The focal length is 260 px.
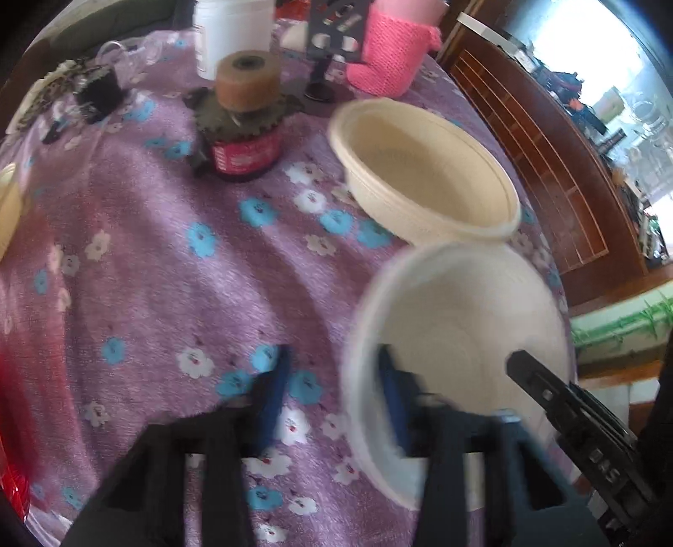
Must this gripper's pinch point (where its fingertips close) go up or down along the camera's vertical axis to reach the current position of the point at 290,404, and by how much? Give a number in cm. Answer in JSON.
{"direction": "down", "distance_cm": 3.1}

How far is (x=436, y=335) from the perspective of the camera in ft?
0.499

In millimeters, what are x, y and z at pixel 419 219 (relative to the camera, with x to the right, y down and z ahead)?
(43, -32, 122)

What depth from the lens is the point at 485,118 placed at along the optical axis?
0.696m

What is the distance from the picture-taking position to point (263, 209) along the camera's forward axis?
160mm

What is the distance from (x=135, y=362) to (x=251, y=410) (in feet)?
0.329

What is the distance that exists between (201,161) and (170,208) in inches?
1.50

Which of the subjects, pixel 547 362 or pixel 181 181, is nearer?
pixel 547 362

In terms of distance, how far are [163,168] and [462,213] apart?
23.6 cm

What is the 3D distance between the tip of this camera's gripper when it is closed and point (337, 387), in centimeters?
2.5

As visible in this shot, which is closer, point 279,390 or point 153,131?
point 279,390

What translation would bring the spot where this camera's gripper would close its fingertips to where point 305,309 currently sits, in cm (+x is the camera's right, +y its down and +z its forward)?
(-1.6, -2.0, 1.7)

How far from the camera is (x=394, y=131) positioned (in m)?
0.180

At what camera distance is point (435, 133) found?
0.179 metres

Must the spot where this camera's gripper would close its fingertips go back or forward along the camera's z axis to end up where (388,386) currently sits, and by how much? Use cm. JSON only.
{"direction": "back", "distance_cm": 4.1}

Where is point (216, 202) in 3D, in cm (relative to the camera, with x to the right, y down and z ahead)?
(-7.8, -5.4, 15.3)

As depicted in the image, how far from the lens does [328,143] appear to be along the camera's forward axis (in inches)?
7.50

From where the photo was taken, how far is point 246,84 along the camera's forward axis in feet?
0.281

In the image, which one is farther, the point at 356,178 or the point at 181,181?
the point at 181,181

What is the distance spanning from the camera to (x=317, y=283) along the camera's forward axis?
153 millimetres

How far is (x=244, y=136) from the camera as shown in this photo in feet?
0.390

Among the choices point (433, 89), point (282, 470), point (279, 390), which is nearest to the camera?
point (279, 390)

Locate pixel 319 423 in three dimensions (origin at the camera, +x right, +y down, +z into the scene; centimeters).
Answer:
(-0.8, 7.8, 13.0)

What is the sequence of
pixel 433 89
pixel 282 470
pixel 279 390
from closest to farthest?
pixel 279 390 < pixel 282 470 < pixel 433 89

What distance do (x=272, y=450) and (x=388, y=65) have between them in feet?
1.099

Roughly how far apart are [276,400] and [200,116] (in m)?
0.153
